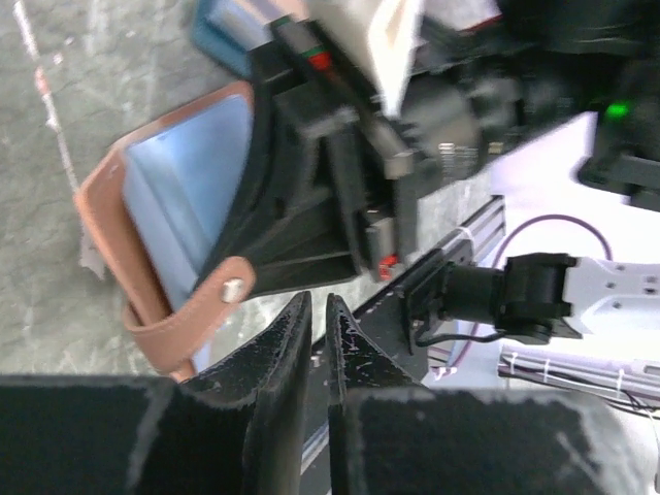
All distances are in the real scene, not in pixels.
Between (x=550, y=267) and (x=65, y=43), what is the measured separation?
1.375 ft

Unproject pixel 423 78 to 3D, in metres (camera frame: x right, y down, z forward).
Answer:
(0.035, -0.062, 0.164)

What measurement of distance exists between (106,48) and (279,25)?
8.7 centimetres

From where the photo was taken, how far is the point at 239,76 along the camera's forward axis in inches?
9.99

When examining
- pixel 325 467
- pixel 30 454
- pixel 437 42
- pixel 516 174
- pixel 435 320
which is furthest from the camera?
pixel 516 174

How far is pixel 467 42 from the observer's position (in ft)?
0.554

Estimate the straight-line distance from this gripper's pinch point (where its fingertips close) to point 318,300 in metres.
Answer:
0.182

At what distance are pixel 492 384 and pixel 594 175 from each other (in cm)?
64.7

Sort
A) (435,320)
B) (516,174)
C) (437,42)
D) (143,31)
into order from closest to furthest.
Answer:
(437,42) → (143,31) → (435,320) → (516,174)

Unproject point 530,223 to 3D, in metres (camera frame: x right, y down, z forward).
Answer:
(0.330, -0.040, 0.723)

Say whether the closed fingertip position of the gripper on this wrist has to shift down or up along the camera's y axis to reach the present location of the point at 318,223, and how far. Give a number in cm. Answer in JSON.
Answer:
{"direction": "up", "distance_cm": 2.9}

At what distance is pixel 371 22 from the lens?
0.121m

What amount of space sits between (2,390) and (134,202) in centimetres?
18.2

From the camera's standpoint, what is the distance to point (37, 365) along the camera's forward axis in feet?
0.584

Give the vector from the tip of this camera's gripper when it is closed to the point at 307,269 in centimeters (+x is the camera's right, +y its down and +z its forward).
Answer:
(-0.7, -0.8, 6.5)

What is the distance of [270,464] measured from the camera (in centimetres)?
6.3

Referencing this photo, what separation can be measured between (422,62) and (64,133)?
5.70 inches

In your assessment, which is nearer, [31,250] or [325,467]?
[31,250]

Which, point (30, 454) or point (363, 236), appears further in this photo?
point (363, 236)

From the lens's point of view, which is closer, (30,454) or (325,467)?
(30,454)

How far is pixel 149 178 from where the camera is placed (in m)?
0.202

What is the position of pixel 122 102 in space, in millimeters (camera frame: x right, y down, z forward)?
(-93, -65, 200)

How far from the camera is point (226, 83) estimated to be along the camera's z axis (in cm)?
24.7

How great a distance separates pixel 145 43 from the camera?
0.207 m

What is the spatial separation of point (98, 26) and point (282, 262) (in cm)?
12.7

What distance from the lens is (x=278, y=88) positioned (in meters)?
0.150

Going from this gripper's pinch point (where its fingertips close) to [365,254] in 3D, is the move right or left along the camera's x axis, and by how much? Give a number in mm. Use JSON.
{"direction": "right", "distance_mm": 19}
